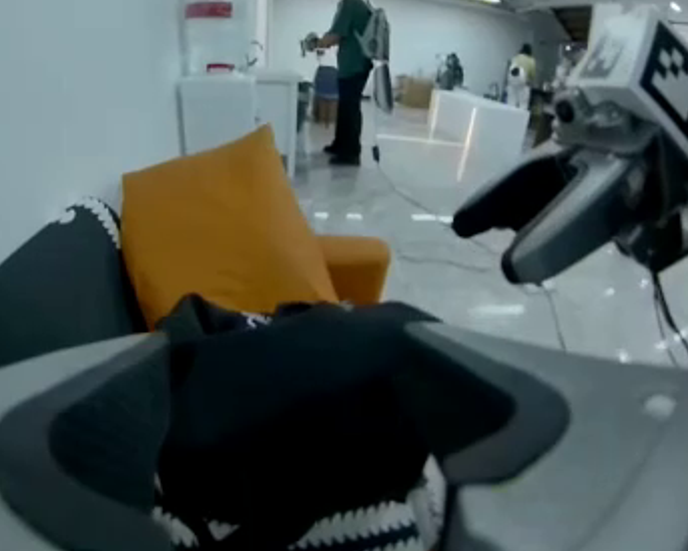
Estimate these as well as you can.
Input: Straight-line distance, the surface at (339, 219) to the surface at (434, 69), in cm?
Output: About 468.9 cm.
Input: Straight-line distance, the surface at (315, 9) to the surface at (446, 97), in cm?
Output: About 276.3 cm.
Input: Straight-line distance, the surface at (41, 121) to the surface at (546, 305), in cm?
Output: About 222.9 cm.
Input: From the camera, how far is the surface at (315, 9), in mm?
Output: I'd estimate 3906 mm.
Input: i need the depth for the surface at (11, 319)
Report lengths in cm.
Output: Its depth is about 28.0 cm.
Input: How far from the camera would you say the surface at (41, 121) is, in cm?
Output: I'd estimate 29.9 cm.
